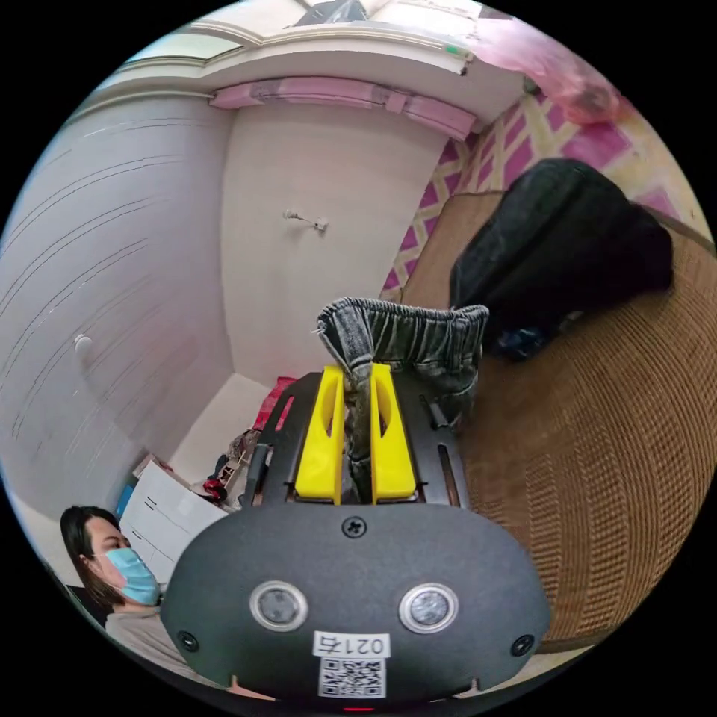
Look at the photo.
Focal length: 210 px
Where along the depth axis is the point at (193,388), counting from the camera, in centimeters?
Its depth is about 242.5 centimeters.

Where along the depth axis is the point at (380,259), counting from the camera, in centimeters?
Approximately 180.2 centimeters.

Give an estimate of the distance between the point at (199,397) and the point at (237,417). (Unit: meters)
Approximately 0.686 meters.

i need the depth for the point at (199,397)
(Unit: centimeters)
It's 261.0 centimeters away.

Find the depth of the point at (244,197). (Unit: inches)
The depth is 60.7 inches.

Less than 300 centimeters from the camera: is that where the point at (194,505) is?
yes

